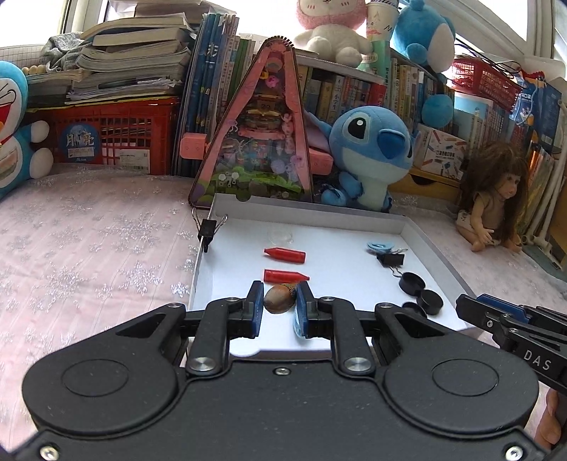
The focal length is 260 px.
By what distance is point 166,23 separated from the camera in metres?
0.29

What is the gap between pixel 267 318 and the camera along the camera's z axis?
0.22 metres

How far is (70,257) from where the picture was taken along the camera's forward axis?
0.21m

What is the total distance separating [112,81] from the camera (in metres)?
0.32

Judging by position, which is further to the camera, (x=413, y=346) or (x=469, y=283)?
(x=469, y=283)

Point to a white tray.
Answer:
[426, 243]

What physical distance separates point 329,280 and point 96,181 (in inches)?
15.31

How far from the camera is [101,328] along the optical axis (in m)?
0.17

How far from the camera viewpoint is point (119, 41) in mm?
282

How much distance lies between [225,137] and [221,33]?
0.19m

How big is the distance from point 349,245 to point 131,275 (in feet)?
0.88

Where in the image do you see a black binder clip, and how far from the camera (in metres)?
(206,229), 0.257 metres

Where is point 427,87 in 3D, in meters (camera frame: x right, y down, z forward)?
(0.326, -0.305, 0.470)

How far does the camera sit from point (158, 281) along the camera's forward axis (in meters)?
0.23

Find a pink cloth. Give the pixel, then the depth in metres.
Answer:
[89, 255], 0.227 metres

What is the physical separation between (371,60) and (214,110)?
33.9 centimetres

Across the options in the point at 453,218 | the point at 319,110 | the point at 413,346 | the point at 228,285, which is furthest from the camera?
the point at 453,218

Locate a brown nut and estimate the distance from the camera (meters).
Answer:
(279, 300), 0.142 meters

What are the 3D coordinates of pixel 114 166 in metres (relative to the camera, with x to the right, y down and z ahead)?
(-0.295, -0.102, 0.394)

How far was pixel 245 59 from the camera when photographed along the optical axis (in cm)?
37.5

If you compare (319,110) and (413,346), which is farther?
(319,110)
